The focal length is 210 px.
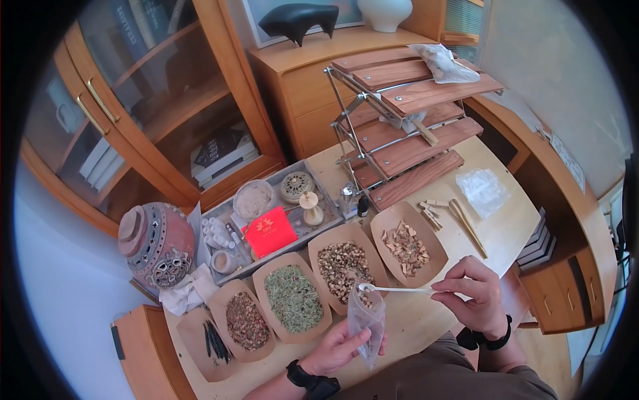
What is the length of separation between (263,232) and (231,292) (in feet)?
0.515

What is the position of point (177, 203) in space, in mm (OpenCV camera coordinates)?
(-536, -9, 596)

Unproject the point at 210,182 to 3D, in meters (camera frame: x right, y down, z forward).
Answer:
(-0.429, -0.087, 0.669)

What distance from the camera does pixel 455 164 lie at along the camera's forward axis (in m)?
0.444

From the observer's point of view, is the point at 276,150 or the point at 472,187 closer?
the point at 472,187

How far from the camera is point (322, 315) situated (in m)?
0.351

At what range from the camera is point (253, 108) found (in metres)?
0.514

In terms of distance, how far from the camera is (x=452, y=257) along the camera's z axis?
0.371 m

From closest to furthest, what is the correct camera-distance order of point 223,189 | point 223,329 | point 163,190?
1. point 223,329
2. point 163,190
3. point 223,189

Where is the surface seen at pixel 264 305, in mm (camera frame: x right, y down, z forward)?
(-123, 194, 356)

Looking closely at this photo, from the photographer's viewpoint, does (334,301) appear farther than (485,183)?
No

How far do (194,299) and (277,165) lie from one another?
21.55 inches

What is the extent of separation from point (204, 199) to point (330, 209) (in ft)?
1.664

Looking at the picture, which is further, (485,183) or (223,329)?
(485,183)

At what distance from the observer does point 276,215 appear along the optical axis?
398 millimetres

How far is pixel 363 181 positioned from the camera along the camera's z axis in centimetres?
44.7

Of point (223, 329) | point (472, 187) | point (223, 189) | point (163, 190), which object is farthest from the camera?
point (223, 189)

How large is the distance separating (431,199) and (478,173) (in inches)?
7.57

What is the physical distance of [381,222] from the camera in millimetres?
417

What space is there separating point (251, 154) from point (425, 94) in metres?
0.630

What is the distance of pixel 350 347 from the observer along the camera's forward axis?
0.855 ft

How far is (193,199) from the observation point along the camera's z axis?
61.5 cm

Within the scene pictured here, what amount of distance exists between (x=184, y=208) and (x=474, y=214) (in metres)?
0.914
